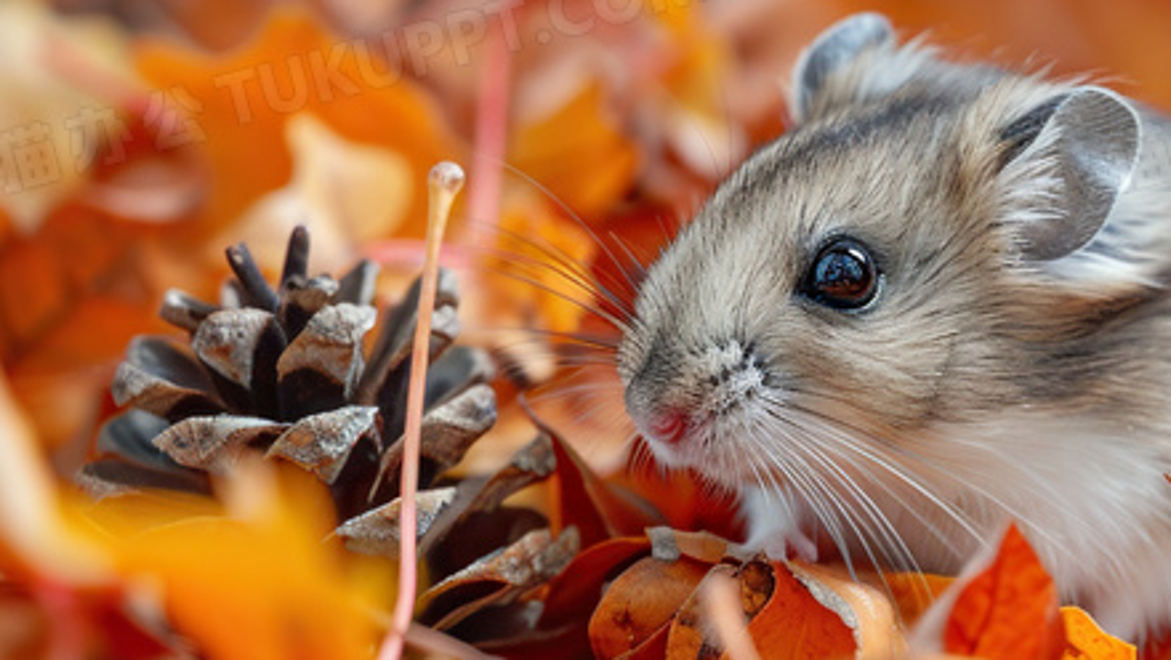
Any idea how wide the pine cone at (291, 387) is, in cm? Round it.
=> Approx. 3 centimetres
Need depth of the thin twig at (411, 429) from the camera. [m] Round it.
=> Approx. 0.25 metres
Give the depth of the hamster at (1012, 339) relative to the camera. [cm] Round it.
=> Approx. 28 centimetres
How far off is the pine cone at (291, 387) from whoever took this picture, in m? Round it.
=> Approx. 0.25 metres
